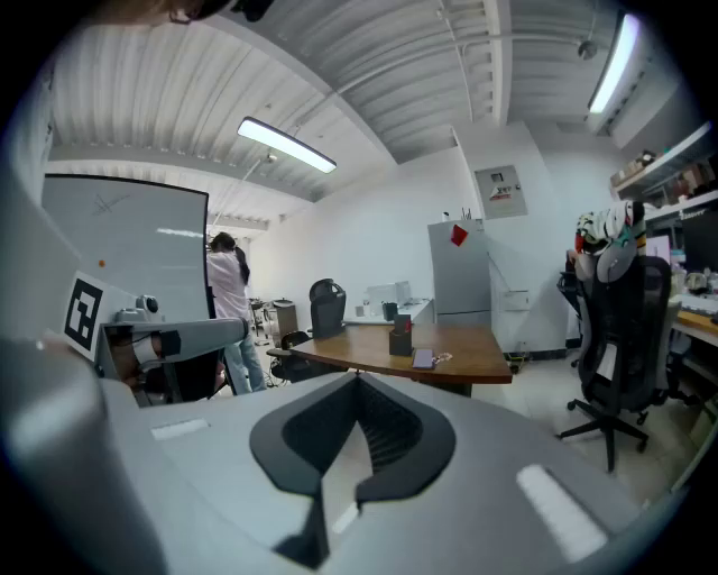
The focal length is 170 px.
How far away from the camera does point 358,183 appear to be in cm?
249.7

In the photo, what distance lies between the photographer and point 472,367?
0.467 metres

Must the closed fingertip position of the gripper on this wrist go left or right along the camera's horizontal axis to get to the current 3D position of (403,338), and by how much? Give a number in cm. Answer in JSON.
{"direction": "right", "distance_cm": 18.4}

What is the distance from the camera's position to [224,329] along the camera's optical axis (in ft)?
0.434

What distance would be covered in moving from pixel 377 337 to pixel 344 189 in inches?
103.12

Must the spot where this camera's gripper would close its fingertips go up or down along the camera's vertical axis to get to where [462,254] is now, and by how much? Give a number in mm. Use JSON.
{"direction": "up", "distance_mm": 361}

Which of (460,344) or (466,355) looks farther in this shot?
(460,344)

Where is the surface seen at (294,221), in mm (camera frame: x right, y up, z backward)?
(-1397, 1426, -3338)

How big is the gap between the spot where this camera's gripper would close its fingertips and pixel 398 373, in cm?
53.2

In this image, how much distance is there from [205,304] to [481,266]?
2.028 metres

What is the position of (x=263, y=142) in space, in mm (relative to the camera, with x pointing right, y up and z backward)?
(-927, 1403, -1182)

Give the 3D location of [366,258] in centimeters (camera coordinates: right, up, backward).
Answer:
(9.4, 44.7, -251.1)

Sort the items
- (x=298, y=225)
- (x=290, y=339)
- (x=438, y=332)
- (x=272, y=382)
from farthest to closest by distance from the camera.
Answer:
1. (x=298, y=225)
2. (x=272, y=382)
3. (x=290, y=339)
4. (x=438, y=332)

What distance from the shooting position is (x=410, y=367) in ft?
1.838

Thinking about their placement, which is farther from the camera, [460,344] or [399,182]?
[399,182]

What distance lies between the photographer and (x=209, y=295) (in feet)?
2.396

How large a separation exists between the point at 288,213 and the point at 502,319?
4185mm

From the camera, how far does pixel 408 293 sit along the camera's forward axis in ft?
6.149

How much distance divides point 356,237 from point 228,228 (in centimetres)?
331.9

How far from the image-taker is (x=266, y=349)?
9.121ft

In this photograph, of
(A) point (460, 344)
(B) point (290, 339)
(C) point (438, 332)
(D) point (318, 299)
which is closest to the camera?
(A) point (460, 344)

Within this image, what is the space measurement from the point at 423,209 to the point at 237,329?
235.9cm

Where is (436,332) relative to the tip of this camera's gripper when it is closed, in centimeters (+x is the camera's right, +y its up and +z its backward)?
(43.0, -19.1, -76.2)

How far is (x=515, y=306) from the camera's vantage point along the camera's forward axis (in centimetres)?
141.6

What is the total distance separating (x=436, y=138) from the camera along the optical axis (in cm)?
175.8

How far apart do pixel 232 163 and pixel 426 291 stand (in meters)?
3.139

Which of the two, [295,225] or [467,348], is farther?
[295,225]
